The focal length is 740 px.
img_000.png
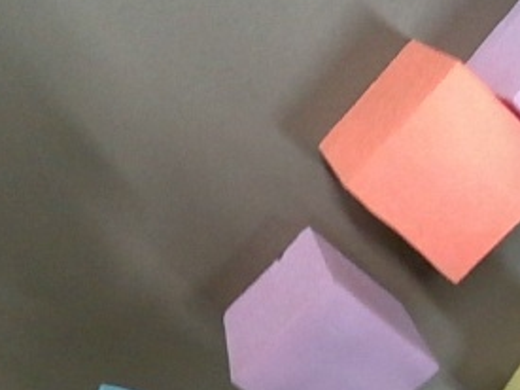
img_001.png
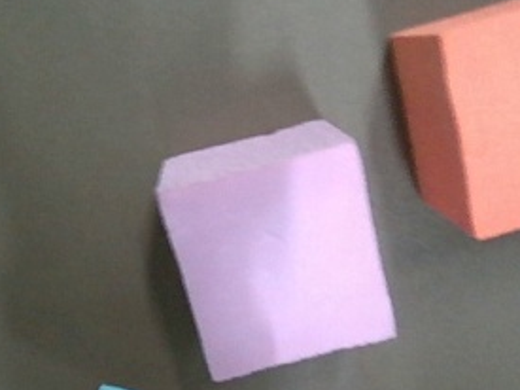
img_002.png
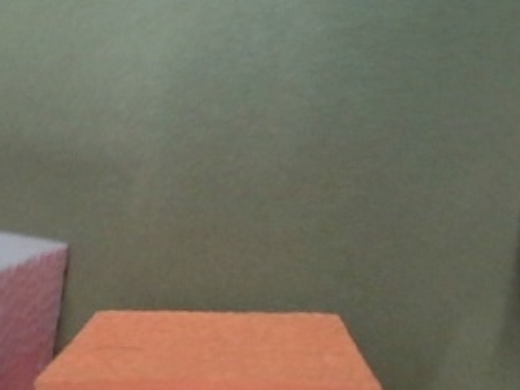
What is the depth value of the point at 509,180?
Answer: 19.1 cm
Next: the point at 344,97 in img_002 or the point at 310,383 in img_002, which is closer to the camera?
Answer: the point at 310,383 in img_002
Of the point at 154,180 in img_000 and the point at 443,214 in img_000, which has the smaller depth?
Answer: the point at 443,214 in img_000
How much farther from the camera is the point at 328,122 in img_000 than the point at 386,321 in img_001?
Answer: 9.8 cm
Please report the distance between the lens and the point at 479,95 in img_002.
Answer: 19.1 cm
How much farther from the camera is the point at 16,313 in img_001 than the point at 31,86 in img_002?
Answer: 8.7 cm
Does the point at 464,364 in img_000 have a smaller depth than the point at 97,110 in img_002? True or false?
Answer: false
